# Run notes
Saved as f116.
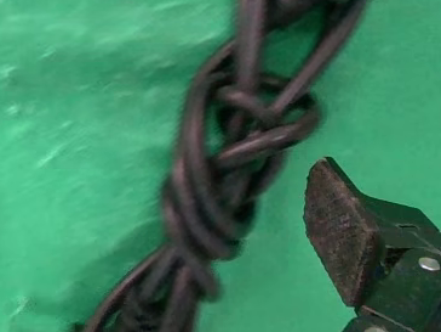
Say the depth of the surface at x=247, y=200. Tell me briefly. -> Roughly 7.9in.
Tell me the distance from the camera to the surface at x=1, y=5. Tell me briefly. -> Maybe 7.1in.
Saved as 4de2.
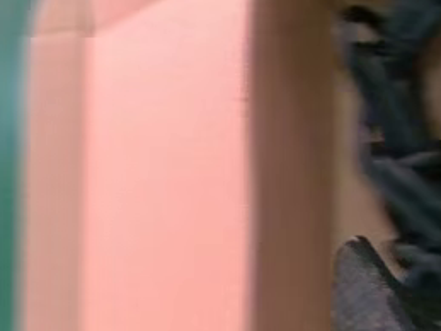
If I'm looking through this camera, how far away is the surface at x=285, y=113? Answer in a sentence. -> The camera is 13.0in from the surface at x=285, y=113.
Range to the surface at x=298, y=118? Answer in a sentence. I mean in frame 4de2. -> The camera is 13.1in from the surface at x=298, y=118.
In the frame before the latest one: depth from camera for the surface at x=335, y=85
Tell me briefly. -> Maybe 8.0in.
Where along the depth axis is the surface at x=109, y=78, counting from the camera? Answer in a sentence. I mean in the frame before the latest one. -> It's 7.6in away.
